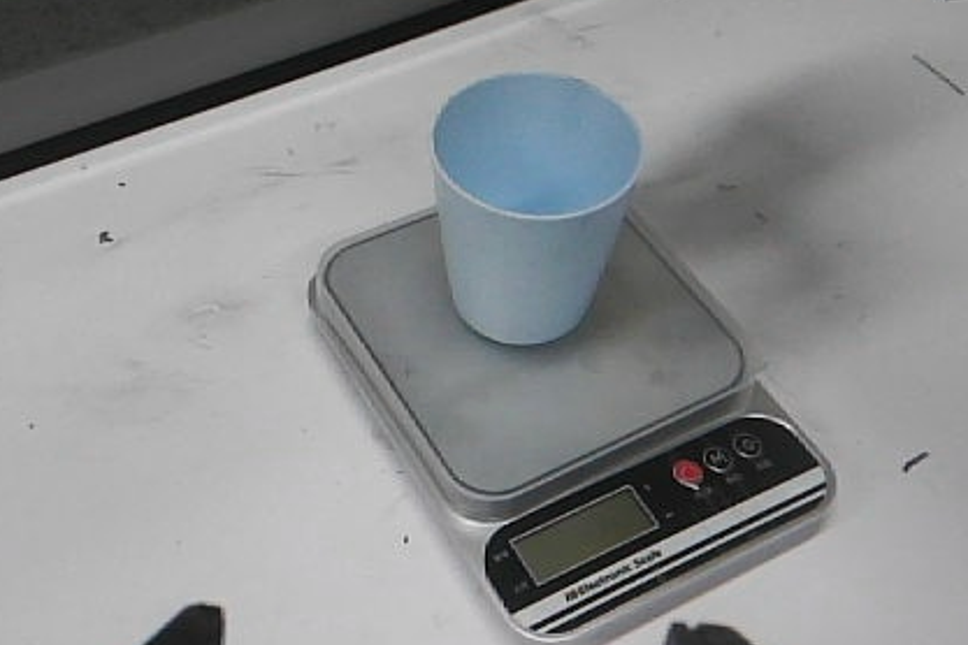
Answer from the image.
(1) width of the cup near 537,149, in centimeters? Answer in a sentence.
Solution: I'd estimate 6.5 centimeters.
